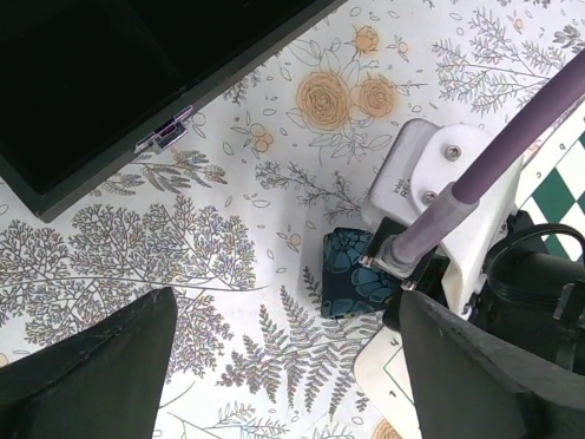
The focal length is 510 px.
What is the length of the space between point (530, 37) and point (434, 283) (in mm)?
287

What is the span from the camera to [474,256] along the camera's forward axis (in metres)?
0.192

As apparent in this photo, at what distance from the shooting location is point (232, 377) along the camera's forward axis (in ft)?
0.994

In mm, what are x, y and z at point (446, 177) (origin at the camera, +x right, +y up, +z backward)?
(56, 15, -184)

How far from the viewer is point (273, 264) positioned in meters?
0.316

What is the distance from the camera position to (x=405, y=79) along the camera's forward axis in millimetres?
361

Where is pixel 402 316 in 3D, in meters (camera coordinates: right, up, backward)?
(0.031, -0.027, -0.142)

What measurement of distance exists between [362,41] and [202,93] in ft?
0.540

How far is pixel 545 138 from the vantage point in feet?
1.361

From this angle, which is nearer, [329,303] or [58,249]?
[58,249]

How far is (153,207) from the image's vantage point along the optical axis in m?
0.289

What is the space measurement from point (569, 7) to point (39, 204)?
0.441m

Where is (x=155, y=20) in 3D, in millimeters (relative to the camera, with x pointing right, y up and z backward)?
(-69, 100, -258)

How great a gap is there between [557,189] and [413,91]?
15.6cm

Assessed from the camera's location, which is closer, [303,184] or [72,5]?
[72,5]

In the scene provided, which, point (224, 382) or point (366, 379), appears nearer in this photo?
point (224, 382)

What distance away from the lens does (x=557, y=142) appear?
0.417m

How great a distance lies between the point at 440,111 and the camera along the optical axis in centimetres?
37.2

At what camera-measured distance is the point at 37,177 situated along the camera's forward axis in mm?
199

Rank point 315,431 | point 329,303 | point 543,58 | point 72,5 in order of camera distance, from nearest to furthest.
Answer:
1. point 72,5
2. point 329,303
3. point 315,431
4. point 543,58

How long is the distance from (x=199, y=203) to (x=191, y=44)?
3.49 inches

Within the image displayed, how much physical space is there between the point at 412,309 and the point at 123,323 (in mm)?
72

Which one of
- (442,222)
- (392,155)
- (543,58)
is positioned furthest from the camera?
(543,58)
